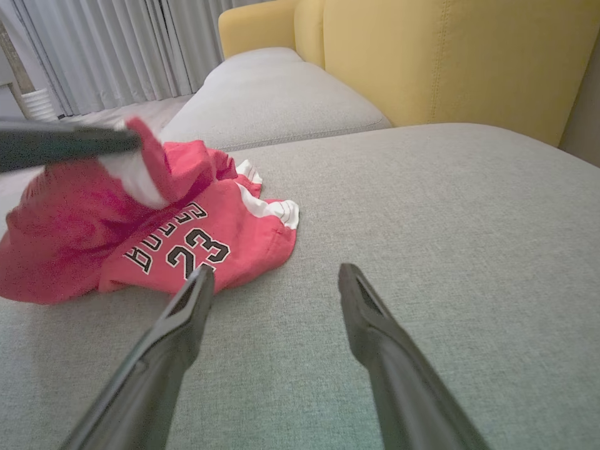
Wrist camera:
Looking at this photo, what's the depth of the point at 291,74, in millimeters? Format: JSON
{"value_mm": 1117}
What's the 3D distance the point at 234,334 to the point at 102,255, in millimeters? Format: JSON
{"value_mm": 109}
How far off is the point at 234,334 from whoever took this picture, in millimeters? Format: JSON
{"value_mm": 186}
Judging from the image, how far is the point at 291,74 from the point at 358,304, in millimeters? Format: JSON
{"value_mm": 1165}
